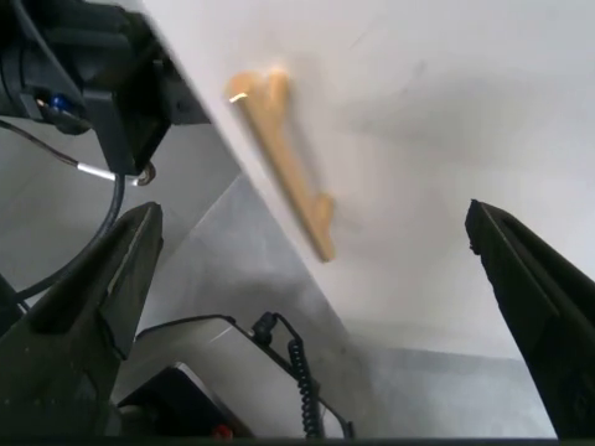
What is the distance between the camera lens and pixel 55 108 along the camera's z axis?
25.4 centimetres

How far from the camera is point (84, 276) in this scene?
87 mm

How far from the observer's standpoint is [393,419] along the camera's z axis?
0.689 metres

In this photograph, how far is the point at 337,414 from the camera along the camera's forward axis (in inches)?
28.71

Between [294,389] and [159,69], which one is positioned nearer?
[159,69]

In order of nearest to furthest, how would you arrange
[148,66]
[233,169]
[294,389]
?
1. [148,66]
2. [294,389]
3. [233,169]

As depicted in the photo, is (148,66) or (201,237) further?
(201,237)

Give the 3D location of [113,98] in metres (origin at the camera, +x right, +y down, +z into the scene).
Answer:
(-0.098, -0.067, 0.214)

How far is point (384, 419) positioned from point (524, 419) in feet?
0.707

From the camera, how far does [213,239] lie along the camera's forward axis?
3.156 ft

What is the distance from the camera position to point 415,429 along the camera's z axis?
67.5 centimetres

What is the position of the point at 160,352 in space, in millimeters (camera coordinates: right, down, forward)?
(-236, 224, 694)

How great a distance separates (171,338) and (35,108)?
1.772 feet

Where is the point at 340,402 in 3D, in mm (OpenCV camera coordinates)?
(76, 320, 725)

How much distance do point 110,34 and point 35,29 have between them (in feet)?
0.150

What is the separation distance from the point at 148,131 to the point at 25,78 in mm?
86

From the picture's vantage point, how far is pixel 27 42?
244mm

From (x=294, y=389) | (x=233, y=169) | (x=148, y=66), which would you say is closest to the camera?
(x=148, y=66)

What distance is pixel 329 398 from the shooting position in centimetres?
73.6

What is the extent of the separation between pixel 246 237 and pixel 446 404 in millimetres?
523

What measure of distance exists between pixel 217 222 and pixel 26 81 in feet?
2.404

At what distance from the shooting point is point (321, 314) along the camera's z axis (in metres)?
0.809
